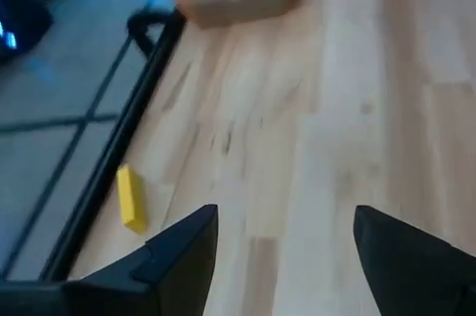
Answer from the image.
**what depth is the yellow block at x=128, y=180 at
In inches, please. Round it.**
14 inches

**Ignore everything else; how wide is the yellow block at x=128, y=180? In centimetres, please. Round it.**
3 centimetres

